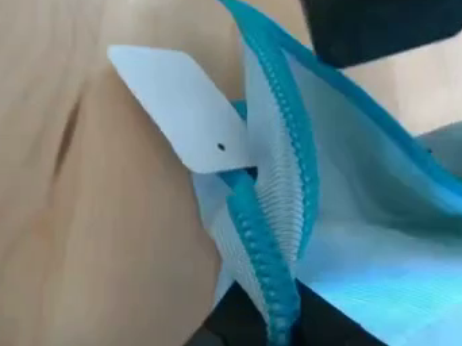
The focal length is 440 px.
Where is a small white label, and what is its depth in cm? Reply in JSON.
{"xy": [197, 120], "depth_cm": 13.4}
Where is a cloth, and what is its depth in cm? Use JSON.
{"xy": [408, 220], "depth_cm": 16.2}
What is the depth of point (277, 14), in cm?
18.2
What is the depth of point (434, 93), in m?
0.233
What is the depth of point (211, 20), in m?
0.160
